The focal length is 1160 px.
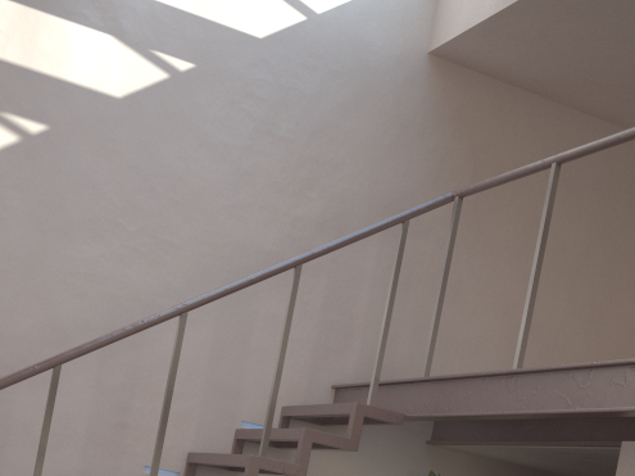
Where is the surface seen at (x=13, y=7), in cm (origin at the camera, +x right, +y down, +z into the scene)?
(-156, -115, 634)

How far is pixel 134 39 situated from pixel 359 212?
158 cm

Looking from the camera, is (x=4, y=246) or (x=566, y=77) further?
(x=566, y=77)

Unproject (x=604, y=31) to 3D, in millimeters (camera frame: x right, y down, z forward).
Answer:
(1505, -1034, 6766)

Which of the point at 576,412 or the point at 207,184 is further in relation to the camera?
the point at 207,184

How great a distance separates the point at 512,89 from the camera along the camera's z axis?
7626mm

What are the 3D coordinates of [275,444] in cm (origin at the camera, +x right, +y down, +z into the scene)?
(-23, 115, 658)

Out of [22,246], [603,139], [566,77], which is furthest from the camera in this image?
[566,77]

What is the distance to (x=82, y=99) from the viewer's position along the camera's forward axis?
6426mm

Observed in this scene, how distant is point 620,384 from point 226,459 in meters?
2.10

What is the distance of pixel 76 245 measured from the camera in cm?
628

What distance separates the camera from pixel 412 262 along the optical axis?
7.16 metres

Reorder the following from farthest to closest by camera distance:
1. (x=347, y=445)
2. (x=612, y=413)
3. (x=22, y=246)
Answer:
1. (x=22, y=246)
2. (x=347, y=445)
3. (x=612, y=413)

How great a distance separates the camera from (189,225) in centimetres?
658

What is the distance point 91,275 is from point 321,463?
1703mm

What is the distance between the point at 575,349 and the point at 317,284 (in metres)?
1.85

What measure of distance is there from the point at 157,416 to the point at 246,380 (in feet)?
1.88

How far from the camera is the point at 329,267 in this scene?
6915mm

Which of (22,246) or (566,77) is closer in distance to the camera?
(22,246)

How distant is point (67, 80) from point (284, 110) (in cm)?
124

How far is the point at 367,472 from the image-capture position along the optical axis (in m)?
6.83

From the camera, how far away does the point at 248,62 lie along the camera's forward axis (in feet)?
22.6

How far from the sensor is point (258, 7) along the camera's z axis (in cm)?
695
